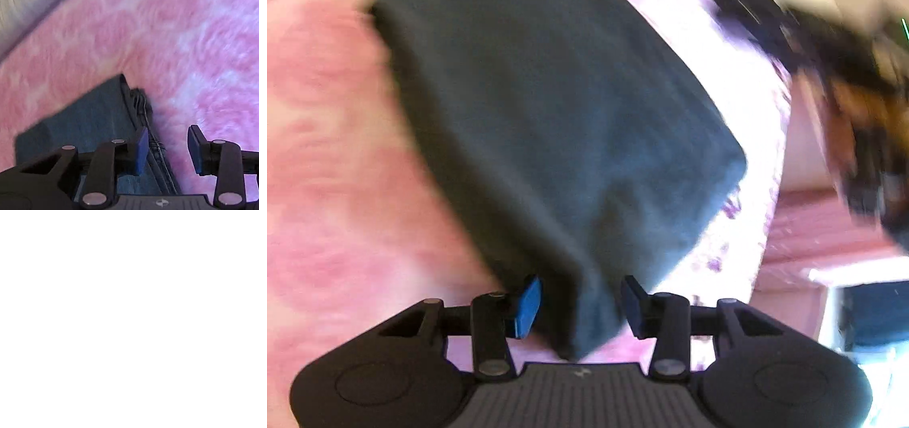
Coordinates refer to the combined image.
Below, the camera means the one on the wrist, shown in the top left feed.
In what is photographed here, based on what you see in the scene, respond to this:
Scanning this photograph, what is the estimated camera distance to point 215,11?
1.021ft

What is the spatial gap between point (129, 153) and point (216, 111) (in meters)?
0.18

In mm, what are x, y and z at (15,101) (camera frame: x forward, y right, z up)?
(522, -284, 0)

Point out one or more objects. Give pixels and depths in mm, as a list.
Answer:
- pink blanket (257, 26): 261 mm

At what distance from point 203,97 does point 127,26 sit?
0.22 m

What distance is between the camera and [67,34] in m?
0.52

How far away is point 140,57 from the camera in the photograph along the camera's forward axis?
356mm

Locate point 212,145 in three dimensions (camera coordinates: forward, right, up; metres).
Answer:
(0.098, 0.037, -0.019)

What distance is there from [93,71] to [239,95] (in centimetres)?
25.2

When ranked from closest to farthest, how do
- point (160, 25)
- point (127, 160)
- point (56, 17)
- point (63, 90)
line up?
point (127, 160)
point (160, 25)
point (63, 90)
point (56, 17)

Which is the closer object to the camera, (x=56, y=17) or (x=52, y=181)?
(x=52, y=181)

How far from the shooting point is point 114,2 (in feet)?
1.54

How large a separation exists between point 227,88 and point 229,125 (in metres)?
0.05

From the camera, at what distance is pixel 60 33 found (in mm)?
540

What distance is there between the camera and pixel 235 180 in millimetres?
65

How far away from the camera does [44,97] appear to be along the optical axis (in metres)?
0.46

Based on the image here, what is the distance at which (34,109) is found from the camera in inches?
18.14

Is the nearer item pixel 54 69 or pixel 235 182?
pixel 235 182
